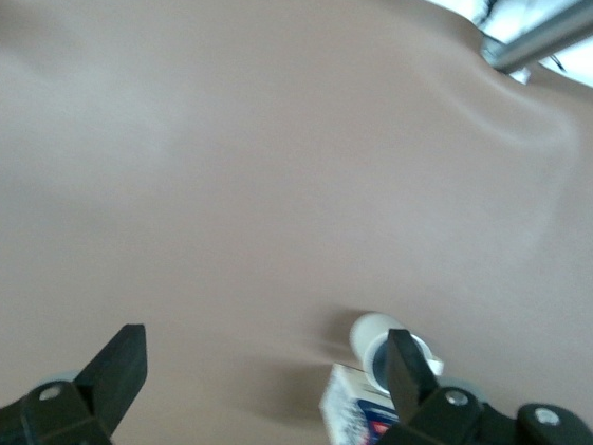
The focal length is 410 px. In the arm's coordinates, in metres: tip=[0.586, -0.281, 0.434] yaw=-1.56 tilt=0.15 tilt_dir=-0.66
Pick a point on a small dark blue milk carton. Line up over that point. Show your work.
Small dark blue milk carton: pixel (359, 415)
Going straight down, the gripper lands at: (258, 247)
Error right in the image ≈ 0.116 m
Error up in the image ≈ -0.193 m
Image right, in the arm's axes = (cos(yaw), sin(yaw)) = (cos(-1.56), sin(-1.56)) = (0.011, -1.000)
Image up, in the arm's axes = (-sin(yaw), cos(yaw)) = (1.000, 0.011)
Move = error right × image right + error up × image up = 0.116 × (0.011, -1.000) + (-0.193) × (1.000, 0.011) = (-0.192, -0.118) m
Target = tip + move = (0.586, -0.281) + (-0.192, -0.118) = (0.394, -0.399) m
Length of the move = √((-0.192)² + (-0.118)²) = 0.225 m
Lined up already (within 0.02 m)? 0.225 ≥ 0.02, so no
